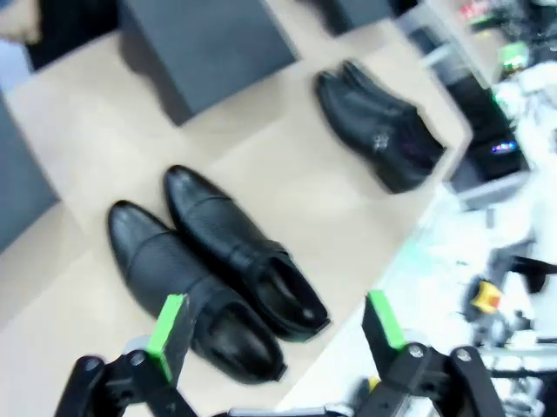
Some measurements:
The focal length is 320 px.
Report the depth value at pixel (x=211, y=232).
The camera sees pixel (x=211, y=232) at a depth of 34.7 centimeters.
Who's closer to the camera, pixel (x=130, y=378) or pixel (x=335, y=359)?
Between pixel (x=130, y=378) and pixel (x=335, y=359), the lens is nearest to pixel (x=130, y=378).
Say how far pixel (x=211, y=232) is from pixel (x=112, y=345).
The straight-line distance between pixel (x=211, y=232) and pixel (x=112, y=345) is 18.5 centimeters.
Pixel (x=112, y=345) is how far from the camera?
From the lens, pixel (x=112, y=345) is about 31.8 centimeters away.
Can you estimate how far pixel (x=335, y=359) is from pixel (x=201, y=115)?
The distance of pixel (x=201, y=115) from pixel (x=335, y=359) is about 52.8 centimeters.
